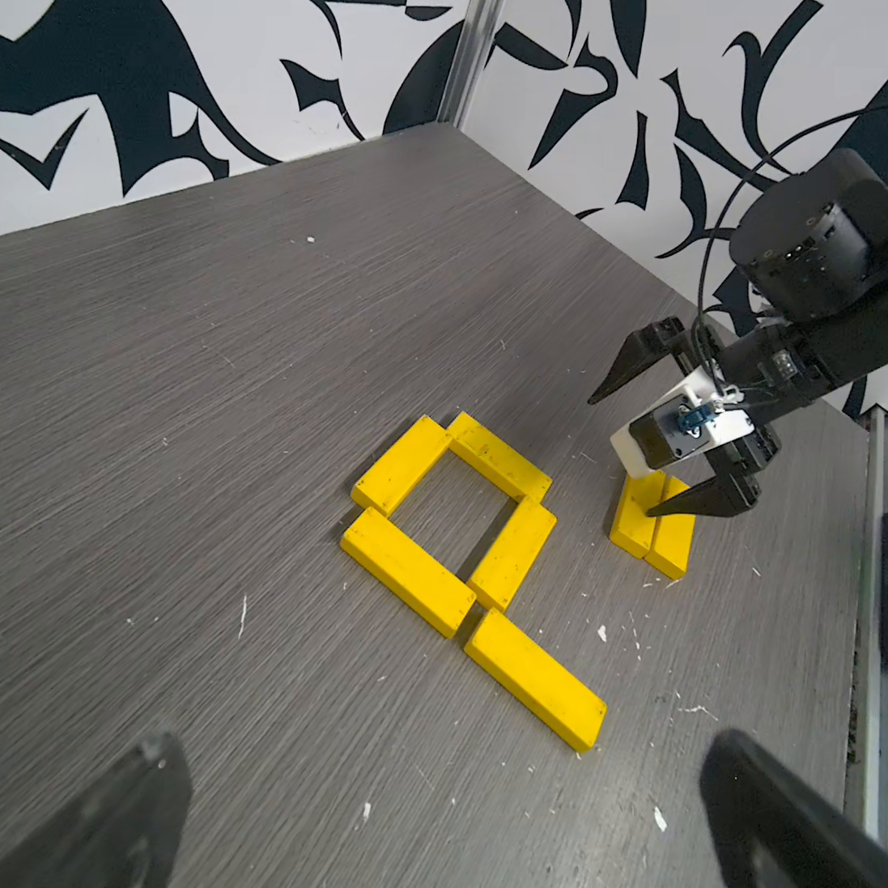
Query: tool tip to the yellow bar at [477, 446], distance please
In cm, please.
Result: 33.4 cm.
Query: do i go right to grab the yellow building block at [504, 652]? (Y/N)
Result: Y.
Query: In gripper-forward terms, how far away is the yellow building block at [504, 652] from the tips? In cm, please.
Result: 18.3 cm.
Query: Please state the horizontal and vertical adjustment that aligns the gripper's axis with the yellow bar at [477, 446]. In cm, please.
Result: Right: 3.5 cm and down: 9.5 cm.
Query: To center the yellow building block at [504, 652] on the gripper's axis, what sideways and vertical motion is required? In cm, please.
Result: Right: 4.4 cm and down: 16.0 cm.
